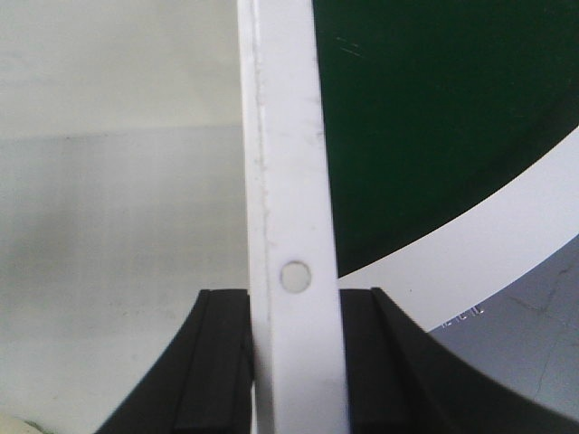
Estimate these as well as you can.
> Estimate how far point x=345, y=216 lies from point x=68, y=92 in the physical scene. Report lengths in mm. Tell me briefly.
Straight-line distance, point x=68, y=92 to point x=345, y=216: 255 millimeters.
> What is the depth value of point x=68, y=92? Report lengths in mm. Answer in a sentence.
The distance between the lens and point x=68, y=92 is 300 millimeters.
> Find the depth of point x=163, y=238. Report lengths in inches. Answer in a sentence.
The camera is separated from point x=163, y=238 by 13.2 inches.
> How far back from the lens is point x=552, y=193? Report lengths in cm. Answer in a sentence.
The distance between the lens and point x=552, y=193 is 38.2 centimeters.
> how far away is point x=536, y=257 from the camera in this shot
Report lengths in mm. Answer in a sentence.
The camera sees point x=536, y=257 at a depth of 368 millimeters.
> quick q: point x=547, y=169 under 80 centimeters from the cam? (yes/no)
yes
